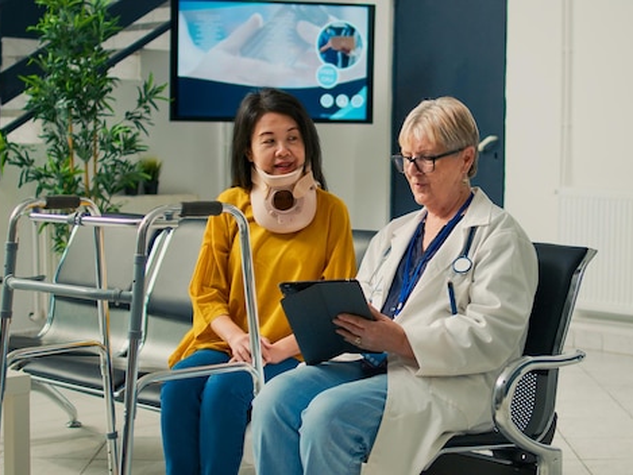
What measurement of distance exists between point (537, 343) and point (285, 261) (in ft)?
2.56

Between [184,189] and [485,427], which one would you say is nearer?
[485,427]

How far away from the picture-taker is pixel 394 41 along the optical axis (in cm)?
716

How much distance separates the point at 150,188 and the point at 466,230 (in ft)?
14.5

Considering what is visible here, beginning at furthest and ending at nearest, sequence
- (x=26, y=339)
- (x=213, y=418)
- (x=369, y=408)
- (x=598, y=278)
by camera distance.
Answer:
(x=598, y=278) → (x=26, y=339) → (x=213, y=418) → (x=369, y=408)

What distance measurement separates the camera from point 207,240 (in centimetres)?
325

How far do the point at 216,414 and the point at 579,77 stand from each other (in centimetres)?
385

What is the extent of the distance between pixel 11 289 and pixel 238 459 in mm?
718

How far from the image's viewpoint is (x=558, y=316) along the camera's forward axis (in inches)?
107

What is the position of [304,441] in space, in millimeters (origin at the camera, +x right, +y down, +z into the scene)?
(-26, 440, 2499)

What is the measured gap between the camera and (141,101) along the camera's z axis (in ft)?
20.5

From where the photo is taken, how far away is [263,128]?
321 cm

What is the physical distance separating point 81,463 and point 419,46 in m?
3.91

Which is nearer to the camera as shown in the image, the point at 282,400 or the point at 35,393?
the point at 282,400

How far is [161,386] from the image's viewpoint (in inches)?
133

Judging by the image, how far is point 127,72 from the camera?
6.99m

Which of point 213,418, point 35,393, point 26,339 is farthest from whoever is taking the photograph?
point 35,393

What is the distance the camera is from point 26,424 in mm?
3193

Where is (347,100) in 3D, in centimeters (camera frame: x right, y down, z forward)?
(18, -80, 674)

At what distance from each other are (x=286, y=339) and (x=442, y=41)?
13.8 ft

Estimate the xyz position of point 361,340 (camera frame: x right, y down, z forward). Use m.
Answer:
(0.10, 0.23, 2.57)

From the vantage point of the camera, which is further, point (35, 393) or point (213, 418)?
point (35, 393)

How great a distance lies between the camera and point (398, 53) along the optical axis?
7.16 metres
